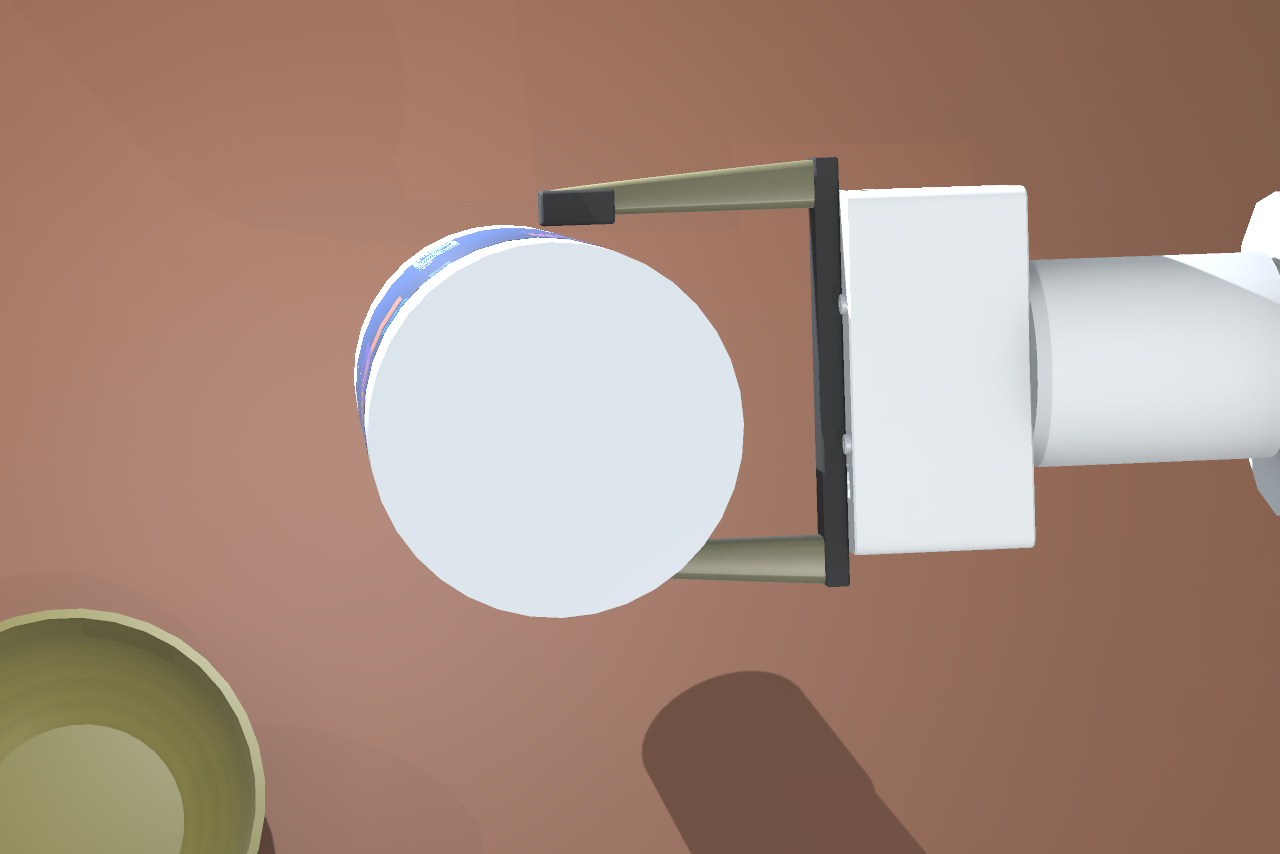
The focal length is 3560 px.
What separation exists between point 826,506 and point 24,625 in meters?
0.347

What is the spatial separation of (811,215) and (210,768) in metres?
0.347

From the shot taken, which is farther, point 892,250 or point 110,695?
point 110,695

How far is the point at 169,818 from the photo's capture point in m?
1.126

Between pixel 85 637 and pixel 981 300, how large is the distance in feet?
1.252

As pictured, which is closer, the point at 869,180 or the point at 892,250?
the point at 892,250

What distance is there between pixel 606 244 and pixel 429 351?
1.583ft

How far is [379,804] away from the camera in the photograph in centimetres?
113.0

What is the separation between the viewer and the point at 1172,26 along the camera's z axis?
1.214 m

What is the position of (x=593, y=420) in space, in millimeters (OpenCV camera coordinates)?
(-9, -1, 717)

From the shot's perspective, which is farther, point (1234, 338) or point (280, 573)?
point (280, 573)

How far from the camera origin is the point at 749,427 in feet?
3.837

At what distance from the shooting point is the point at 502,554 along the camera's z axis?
71.7 centimetres

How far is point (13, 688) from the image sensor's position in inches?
44.50

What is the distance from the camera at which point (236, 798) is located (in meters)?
1.111

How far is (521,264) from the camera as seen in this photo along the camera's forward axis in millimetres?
713

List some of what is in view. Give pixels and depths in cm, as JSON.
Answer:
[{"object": "bottle", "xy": [546, 419], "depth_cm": 71.6}]

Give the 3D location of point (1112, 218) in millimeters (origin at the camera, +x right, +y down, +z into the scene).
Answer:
(158, -70, 1191)
